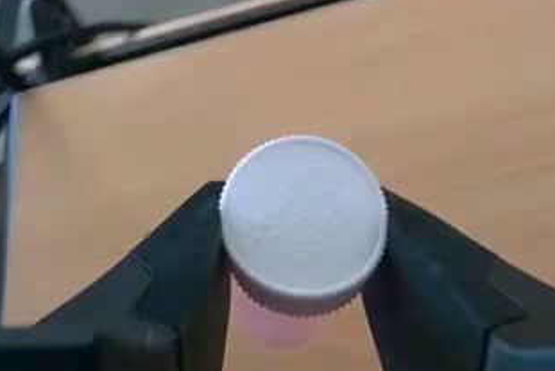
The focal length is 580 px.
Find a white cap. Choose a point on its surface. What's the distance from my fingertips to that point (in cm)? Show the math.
Where the fingertips would meet: pixel (295, 209), depth ~ 11.0 cm
White cap: pixel (301, 198), depth ~ 9.1 cm
Ahead = object depth - fingertip depth = 9.1 - 11.0 = -1.9 cm
Right of the fingertips ~ -0.1 cm
Down from the fingertips ~ -0.5 cm
Straight-line distance = sqrt(ahead**2 + right**2 + down**2) = sqrt((-1.9)**2 + (-0.1)**2 + (-0.5)**2) = 2.0 cm
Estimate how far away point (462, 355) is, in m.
0.06
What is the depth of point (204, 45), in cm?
23.1
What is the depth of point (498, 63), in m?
0.20
